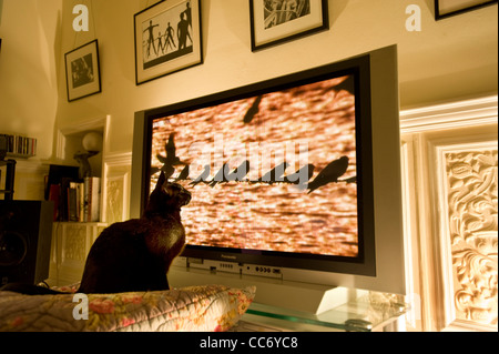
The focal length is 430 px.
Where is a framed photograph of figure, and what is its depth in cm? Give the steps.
Pixel: (82, 71)
Opposite edges: (78, 99), (87, 43)
Size in the image = √((87 − 78)² + (99 − 43)²) = 57 px
Real size ≈ 44.1 cm
Distance = focal length × real size ÷ size in the image = 430 × 44.1 ÷ 57 = 332.7 cm
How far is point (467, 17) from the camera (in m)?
1.615
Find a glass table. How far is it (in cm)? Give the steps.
Pixel: (333, 319)
Opposite edges: (233, 330), (406, 310)
Size in the image = √((406 − 233)² + (330 − 310)²) = 174 px
Real size ≈ 59.5 cm
Distance = focal length × real size ÷ size in the image = 430 × 59.5 ÷ 174 = 147.0 cm
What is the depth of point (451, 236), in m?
1.600
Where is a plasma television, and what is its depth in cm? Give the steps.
Pixel: (286, 181)
Opposite edges: (133, 188), (399, 174)
Size in the image = √((399 − 133)² + (188 − 174)²) = 266 px
Real size ≈ 103.3 cm
Distance = focal length × real size ÷ size in the image = 430 × 103.3 ÷ 266 = 167.0 cm
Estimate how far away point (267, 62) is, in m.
2.198
